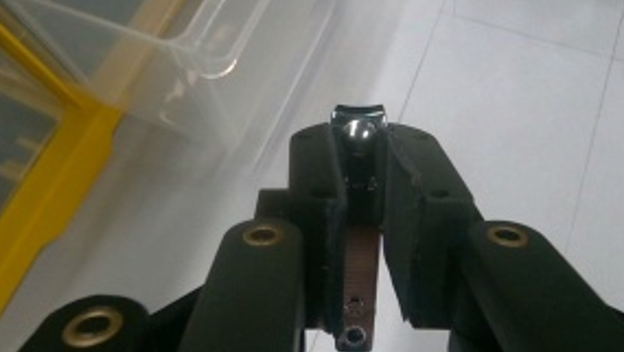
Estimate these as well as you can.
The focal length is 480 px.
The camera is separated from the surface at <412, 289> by 9 cm.
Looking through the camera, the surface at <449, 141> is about 24 cm away.
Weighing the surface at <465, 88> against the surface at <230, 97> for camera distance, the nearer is the surface at <230, 97>.
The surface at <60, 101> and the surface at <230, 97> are 9 cm apart.
